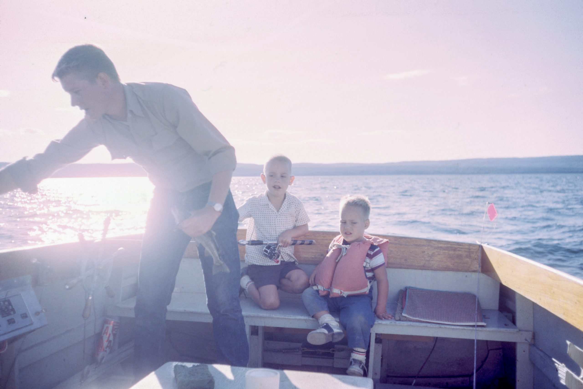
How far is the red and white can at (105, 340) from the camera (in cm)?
248.6
